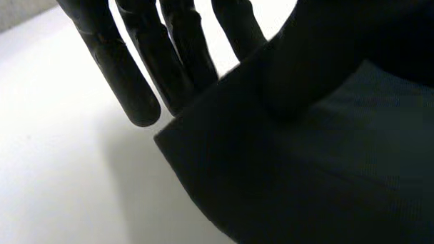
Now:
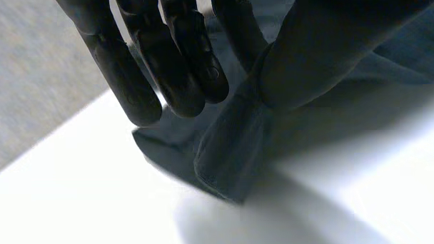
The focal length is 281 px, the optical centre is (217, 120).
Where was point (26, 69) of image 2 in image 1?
out of view
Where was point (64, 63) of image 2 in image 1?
out of view
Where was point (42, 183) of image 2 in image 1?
out of view
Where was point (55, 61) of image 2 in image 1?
out of view
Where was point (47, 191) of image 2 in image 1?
out of view
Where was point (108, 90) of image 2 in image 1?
[26, 22]
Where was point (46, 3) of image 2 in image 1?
out of view
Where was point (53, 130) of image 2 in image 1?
out of view
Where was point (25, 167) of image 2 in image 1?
out of view
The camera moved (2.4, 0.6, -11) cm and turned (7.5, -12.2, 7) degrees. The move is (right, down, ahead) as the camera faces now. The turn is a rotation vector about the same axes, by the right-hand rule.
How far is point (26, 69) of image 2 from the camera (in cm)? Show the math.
Same point in image 1: out of view, so can't triangulate
Depth ≈ 58.7 cm
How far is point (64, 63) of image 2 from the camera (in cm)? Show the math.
Same point in image 1: out of view, so can't triangulate
Depth ≈ 61.7 cm
